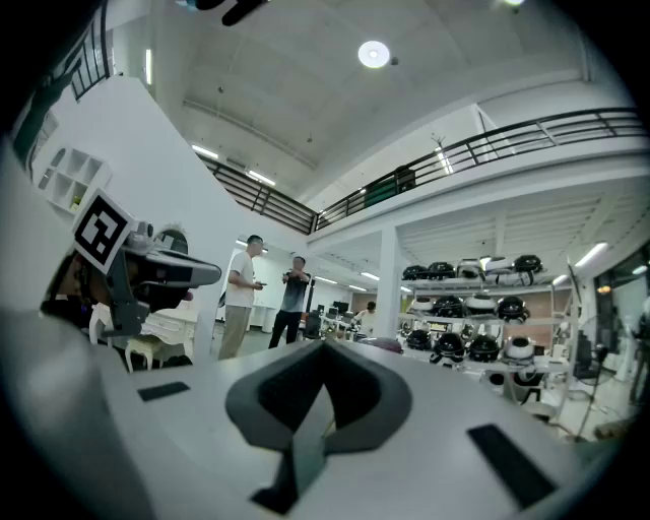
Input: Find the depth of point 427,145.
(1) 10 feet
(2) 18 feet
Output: (1) 10 feet
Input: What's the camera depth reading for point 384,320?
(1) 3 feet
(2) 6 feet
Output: (2) 6 feet
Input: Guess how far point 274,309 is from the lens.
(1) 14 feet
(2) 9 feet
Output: (1) 14 feet
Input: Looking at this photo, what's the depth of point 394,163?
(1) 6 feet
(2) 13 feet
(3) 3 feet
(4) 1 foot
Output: (2) 13 feet
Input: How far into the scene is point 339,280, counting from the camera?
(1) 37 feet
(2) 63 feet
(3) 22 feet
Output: (3) 22 feet
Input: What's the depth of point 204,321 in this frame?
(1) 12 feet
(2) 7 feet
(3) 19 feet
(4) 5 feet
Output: (4) 5 feet
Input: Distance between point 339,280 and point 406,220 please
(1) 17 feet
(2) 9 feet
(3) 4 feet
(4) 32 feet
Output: (1) 17 feet
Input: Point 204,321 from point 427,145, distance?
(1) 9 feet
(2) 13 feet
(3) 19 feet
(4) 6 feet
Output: (3) 19 feet
